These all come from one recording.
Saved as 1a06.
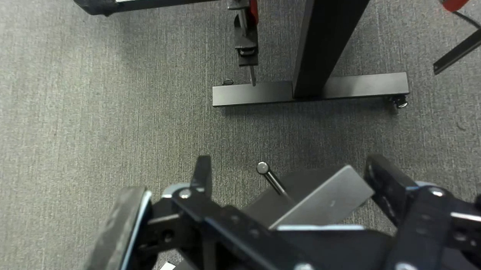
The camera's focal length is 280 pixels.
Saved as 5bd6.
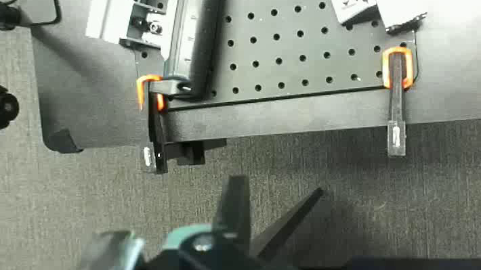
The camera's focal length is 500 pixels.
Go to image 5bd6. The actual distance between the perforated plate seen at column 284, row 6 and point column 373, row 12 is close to 9.1 centimetres.
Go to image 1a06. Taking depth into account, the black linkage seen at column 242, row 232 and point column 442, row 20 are 118.0 centimetres apart.
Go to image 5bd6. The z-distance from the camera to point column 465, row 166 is 116.5 centimetres.
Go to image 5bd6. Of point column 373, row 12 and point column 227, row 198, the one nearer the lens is point column 227, row 198.
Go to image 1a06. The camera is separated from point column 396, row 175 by 13.3 centimetres.
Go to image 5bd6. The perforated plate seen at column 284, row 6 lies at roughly 50.8 centimetres from the camera.
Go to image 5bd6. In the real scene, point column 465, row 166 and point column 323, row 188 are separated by 35.9 centimetres, point to point.
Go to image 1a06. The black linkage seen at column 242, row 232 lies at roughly 8.6 centimetres from the camera.
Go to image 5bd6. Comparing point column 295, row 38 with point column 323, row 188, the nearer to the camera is point column 295, row 38.
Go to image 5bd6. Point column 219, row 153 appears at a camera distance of 138.1 centimetres.
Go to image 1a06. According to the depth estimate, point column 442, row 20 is 95.7 centimetres from the camera.
